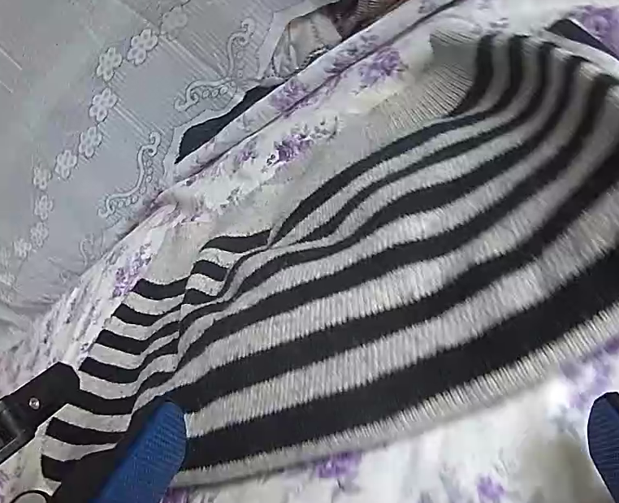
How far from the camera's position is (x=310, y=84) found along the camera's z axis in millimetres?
419

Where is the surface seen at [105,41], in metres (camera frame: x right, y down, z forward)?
(-0.293, -0.286, 0.612)

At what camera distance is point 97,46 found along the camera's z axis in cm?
61.6

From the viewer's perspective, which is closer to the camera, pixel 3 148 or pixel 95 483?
pixel 95 483

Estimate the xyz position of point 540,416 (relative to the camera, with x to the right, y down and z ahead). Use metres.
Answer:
(0.058, 0.042, 0.113)

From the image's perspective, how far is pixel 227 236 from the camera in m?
0.363

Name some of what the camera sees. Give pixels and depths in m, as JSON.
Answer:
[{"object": "sweater", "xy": [426, 259], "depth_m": 0.178}]

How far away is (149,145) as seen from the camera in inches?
27.40

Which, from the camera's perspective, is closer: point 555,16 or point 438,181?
point 438,181

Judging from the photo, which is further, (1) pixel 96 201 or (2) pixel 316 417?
(1) pixel 96 201

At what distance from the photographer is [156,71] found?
0.633 metres

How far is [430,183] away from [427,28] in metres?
0.178

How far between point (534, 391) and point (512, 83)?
0.539 ft

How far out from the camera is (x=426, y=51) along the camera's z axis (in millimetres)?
316

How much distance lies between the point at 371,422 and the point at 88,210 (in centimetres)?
73.2

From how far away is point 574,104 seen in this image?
0.512 ft

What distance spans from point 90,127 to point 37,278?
35.1cm

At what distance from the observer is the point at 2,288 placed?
0.889 metres
